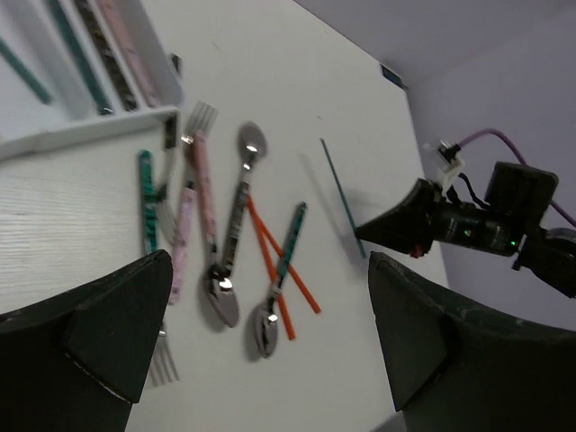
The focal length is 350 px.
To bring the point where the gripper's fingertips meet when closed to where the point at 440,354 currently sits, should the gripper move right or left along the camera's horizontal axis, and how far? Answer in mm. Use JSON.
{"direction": "right", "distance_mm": 42}

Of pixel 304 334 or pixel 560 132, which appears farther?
pixel 560 132

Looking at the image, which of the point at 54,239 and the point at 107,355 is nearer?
the point at 107,355

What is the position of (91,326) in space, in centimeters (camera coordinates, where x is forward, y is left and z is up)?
(8.8, 4.7, -2.7)

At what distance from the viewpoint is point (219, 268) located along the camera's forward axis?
366 mm

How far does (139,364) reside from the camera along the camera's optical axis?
0.385ft

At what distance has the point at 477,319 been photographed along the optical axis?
7.6 centimetres

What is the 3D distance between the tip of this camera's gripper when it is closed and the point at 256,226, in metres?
0.280

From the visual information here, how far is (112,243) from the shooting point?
30.6cm

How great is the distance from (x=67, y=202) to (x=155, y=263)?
20.6 centimetres

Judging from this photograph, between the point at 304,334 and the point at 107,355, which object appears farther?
the point at 304,334

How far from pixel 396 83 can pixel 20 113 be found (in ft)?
2.628

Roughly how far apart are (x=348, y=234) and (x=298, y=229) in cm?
13.1

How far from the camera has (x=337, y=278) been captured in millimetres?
519

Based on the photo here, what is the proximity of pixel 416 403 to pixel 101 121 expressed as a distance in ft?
0.950

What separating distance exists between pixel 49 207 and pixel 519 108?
896 mm

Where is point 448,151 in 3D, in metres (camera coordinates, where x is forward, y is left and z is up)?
(0.445, -0.212, 0.086)

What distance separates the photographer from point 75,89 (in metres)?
0.296

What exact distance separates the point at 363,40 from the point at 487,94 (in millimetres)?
330

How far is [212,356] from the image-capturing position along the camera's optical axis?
34.9cm

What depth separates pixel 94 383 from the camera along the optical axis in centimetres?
8.9

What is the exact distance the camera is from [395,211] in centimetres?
48.8

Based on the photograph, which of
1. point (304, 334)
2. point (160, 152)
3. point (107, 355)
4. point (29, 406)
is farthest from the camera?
point (304, 334)

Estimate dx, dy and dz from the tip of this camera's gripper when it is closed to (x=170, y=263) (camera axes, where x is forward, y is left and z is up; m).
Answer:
(0.001, 0.042, -0.002)

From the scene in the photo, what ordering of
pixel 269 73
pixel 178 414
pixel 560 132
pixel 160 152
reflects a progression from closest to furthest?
pixel 178 414
pixel 160 152
pixel 269 73
pixel 560 132

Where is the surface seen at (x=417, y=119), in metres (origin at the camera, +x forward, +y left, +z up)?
(0.929, -0.359, 0.265)

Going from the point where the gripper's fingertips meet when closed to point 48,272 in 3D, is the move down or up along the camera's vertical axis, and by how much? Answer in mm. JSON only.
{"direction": "down", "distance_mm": 24}
